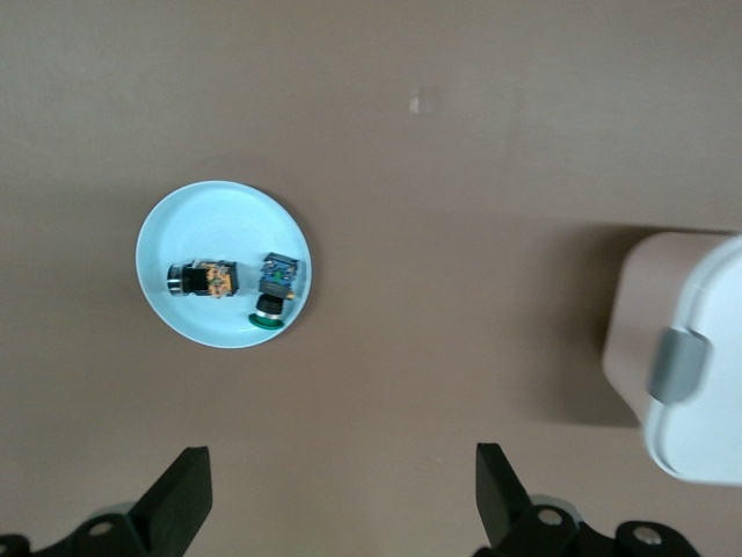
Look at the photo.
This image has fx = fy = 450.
[request] quick check: the light blue plate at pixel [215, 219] left or right of the tool tip
A) right B) left
[reply] B
[request] How far in front of the tool tip does the light blue plate sit along the tool axis, ignoring sideways offset?
A) 59.0 cm B) 17.9 cm C) 32.5 cm
[reply] C
